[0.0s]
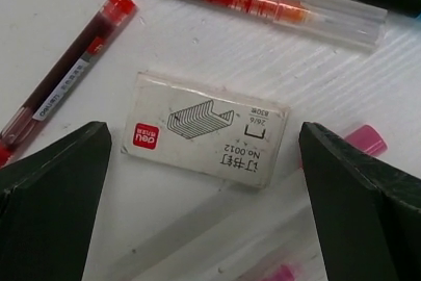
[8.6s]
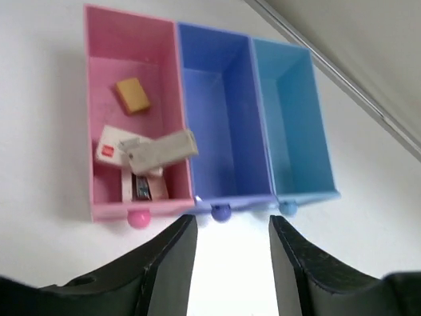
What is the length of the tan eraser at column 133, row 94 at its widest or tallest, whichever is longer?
~3.5 cm
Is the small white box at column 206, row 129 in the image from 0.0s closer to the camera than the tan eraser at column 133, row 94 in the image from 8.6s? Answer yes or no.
yes
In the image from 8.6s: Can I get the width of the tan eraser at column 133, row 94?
~2.3 cm
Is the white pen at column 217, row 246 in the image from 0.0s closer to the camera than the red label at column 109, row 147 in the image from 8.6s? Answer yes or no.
yes
